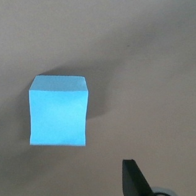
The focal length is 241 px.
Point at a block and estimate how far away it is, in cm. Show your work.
Location: (58, 111)
Edges: (29, 109), (87, 111)
Apparent size = √((87 − 29)² + (111 − 109)²) = 58 px
Physical size ≈ 5.1 cm
Distance = focal length × physical size / apparent size = 241 × 5.1 / 58 = 21.2 cm
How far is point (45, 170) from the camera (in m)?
0.321
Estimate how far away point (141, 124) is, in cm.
30.4
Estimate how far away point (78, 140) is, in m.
0.219
